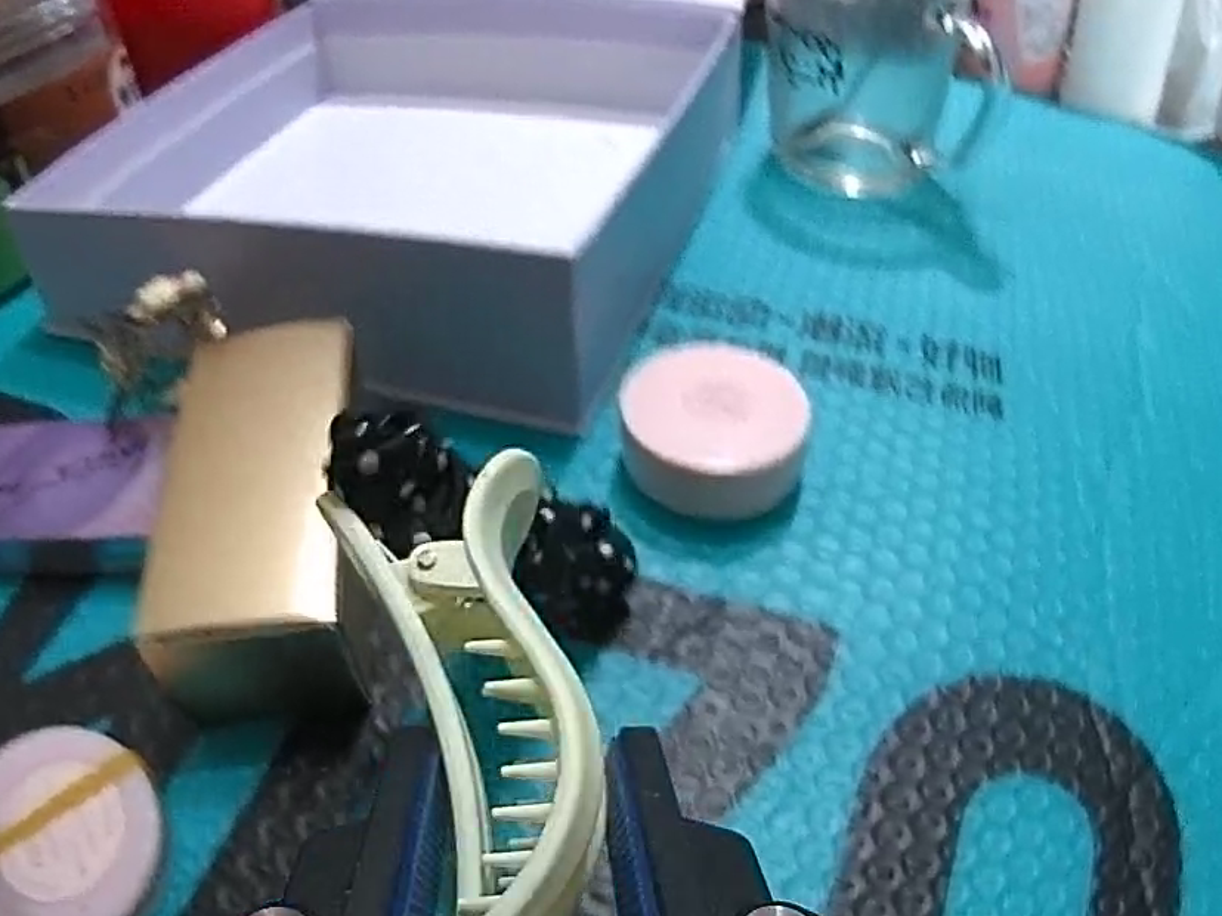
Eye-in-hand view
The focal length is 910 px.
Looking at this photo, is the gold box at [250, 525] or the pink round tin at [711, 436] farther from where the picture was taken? The pink round tin
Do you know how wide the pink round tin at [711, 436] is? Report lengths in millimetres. About 48 mm
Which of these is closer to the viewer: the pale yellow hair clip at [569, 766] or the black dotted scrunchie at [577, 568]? The pale yellow hair clip
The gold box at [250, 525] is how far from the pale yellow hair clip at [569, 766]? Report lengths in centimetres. About 10.9 cm
